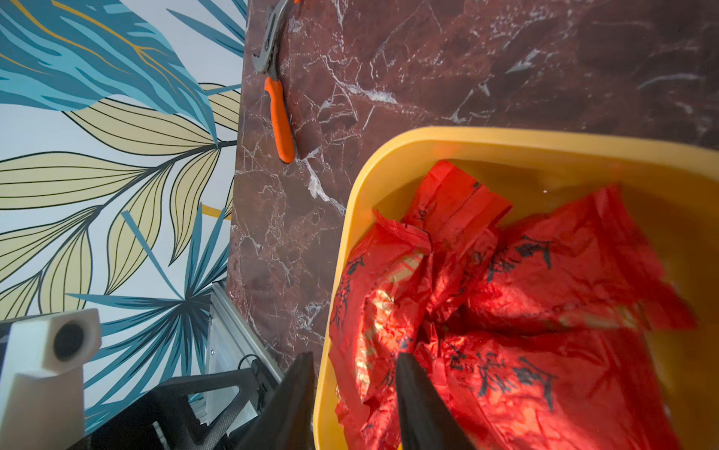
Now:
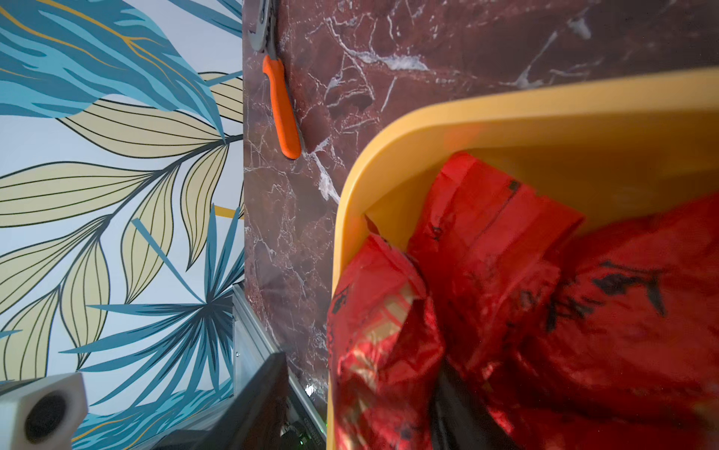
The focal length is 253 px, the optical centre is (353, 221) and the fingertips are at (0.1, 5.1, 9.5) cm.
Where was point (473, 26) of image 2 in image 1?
[426, 78]
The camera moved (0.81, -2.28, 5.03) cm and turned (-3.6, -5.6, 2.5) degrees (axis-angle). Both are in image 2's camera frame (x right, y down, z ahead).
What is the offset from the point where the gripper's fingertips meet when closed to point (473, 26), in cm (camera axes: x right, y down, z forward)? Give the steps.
Match in image 1: (426, 78)
Lens distortion: small
With the camera's turn undone = (426, 78) rotated by (3.6, 5.6, -2.5) degrees = (450, 47)
Shift in x = 450 − 473 = -23 px
Pixels from centre = 450 − 353 = 97 px
Depth = (focal length × move right − pixels from centre × move ahead) / shift = (253 × 0.81 − 97 × 5.03) / (-23) = (204.93 − 487.91) / (-23) = -282.98 / (-23) = 12.3 cm
Right of the camera ≈ 5.9 cm
Down from the camera ≈ -8.9 cm
Offset = (right, down, depth) − fingertips = (5.9, -8.9, 12.3) − (0.1, 5.1, 9.5) = (5.8, -14.0, 2.8) cm
If I closed now, would that point be between the fingertips? no
